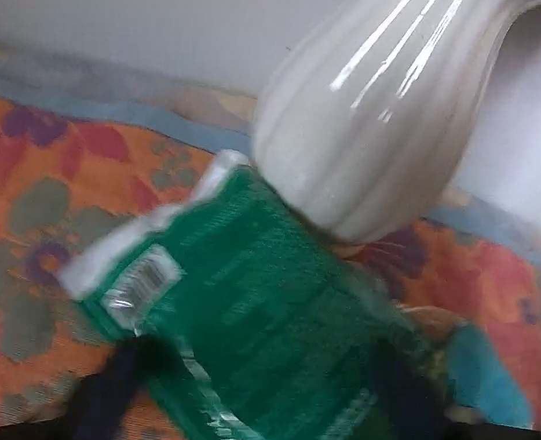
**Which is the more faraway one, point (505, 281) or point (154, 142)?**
Point (505, 281)

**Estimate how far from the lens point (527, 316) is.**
209 mm

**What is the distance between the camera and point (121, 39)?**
204 mm

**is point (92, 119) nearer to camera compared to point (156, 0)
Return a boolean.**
True

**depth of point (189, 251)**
115 mm

